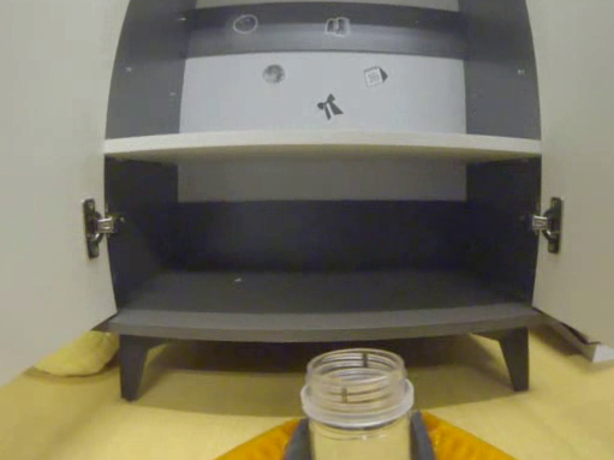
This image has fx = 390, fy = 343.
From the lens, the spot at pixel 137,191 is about 0.47 m away.
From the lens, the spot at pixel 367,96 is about 0.63 m away.
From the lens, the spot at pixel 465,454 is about 0.10 m away.
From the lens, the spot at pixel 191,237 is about 0.63 m away.
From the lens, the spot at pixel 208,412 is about 0.41 m away.
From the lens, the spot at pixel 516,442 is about 0.31 m away.
